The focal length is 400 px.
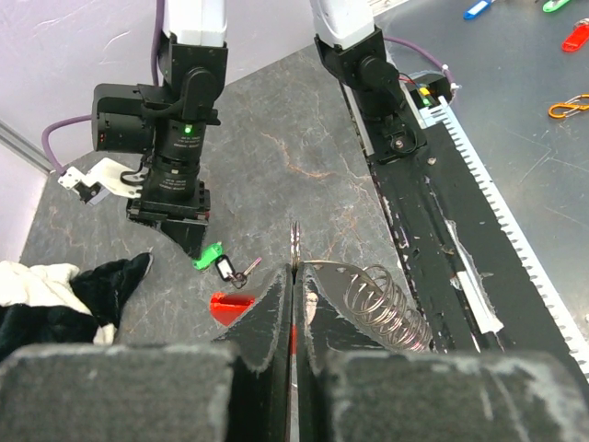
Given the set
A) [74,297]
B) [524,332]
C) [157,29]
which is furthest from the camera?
[74,297]

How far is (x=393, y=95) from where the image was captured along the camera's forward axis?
21.17 inches

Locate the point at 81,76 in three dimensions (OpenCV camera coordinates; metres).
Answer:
(-0.439, -0.297, 0.821)

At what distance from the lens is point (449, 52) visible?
1.997 feet

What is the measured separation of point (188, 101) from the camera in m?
0.407

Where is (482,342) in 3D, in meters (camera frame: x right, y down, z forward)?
(0.183, 0.117, 0.381)

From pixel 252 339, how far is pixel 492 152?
1.609ft

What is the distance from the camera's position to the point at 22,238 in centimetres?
85.5

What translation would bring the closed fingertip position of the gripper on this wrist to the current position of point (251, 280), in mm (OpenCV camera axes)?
(-57, 61, 386)

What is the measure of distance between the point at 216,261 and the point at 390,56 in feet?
1.425

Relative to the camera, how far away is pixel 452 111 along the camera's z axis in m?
0.545

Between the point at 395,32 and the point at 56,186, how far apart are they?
2.563 feet

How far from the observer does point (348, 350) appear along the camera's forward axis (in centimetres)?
7.4

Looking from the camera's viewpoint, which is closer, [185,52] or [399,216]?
[185,52]

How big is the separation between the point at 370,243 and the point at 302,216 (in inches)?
4.38

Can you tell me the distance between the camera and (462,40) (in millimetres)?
611

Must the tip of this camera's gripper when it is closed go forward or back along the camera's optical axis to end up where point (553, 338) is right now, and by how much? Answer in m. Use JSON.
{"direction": "forward", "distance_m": 0.207}

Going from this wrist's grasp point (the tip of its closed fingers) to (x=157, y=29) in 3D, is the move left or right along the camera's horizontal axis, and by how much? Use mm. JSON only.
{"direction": "left", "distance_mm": 142}

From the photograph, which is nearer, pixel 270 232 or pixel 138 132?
pixel 138 132

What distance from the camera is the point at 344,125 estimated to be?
619 millimetres

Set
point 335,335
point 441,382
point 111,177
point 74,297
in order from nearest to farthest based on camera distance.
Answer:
point 441,382 → point 335,335 → point 111,177 → point 74,297

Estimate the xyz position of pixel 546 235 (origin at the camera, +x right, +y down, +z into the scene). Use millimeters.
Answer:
(262, 15, 407)

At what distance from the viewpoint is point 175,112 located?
1.371 feet

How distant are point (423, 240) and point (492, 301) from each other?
0.102 meters

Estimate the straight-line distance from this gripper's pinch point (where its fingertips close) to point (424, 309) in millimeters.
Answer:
314

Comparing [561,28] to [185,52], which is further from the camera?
[561,28]

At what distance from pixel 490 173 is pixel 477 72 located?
183 millimetres
